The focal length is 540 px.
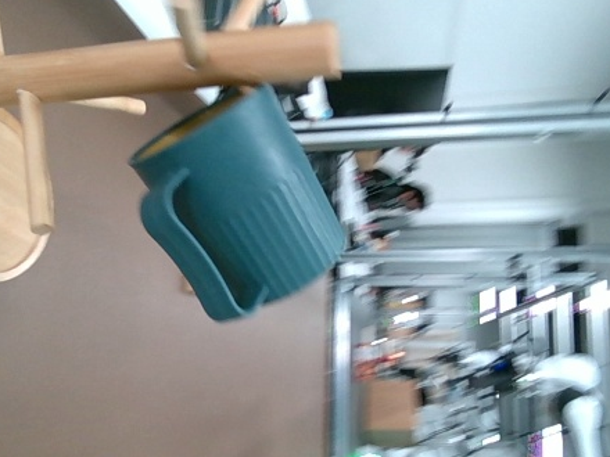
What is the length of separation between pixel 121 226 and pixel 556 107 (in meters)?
0.66

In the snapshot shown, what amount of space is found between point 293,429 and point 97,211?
105.5cm

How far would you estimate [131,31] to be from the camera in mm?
656

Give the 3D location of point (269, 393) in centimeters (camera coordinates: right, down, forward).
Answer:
(-8.2, 38.4, 121.6)

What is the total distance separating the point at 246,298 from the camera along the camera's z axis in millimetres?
253

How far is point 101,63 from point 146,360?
1.541ft

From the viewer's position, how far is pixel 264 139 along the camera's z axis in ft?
0.79

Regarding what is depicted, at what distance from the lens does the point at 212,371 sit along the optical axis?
0.87 meters

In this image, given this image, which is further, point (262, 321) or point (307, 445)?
point (307, 445)

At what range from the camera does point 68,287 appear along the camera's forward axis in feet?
1.67

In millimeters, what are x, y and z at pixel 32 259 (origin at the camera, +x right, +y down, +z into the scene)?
(-229, 26, 446)

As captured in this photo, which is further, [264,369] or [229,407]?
[264,369]

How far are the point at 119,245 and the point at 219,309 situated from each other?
402mm

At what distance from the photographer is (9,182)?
431 mm

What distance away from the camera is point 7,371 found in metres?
0.42

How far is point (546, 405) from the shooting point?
47.72 inches

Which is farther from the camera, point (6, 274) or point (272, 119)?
point (6, 274)

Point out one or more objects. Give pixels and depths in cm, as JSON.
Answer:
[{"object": "cup", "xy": [247, 198], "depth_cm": 23.9}, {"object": "post", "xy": [88, 68], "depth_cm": 25.9}]
